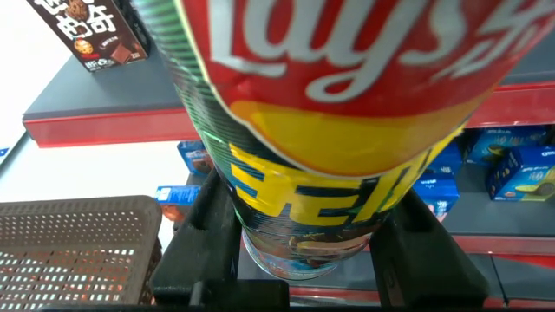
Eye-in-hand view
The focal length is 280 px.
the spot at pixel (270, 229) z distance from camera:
78 millimeters
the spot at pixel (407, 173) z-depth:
59 millimeters
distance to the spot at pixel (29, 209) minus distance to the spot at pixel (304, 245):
262 millimeters
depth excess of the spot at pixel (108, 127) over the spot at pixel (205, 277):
278 millimeters
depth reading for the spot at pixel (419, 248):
72 millimeters
